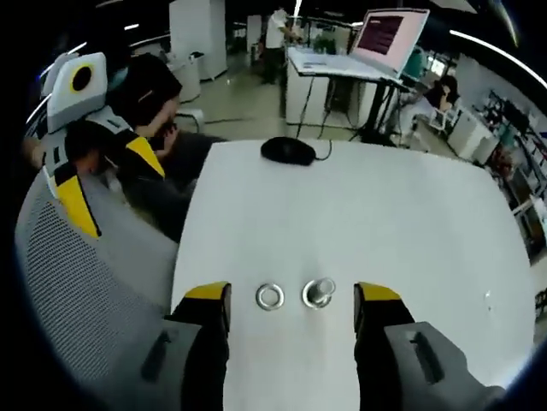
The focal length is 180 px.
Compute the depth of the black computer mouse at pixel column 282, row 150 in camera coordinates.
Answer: 0.345 m
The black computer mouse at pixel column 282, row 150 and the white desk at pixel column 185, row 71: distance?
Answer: 3.147 m
